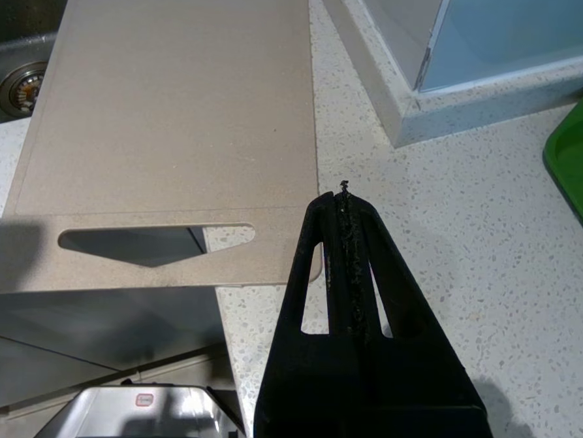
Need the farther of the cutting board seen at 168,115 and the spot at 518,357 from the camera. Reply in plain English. The farther one is the cutting board seen at 168,115.
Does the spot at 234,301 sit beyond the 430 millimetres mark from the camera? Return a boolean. False
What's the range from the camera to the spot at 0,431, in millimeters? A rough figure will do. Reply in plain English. 1081 millimetres or so.
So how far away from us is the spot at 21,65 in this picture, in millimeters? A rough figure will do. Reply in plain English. 695 millimetres from the camera.
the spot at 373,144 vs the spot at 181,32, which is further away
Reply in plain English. That's the spot at 181,32.
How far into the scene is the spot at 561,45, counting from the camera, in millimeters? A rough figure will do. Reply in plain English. The spot at 561,45 sits about 332 millimetres away.
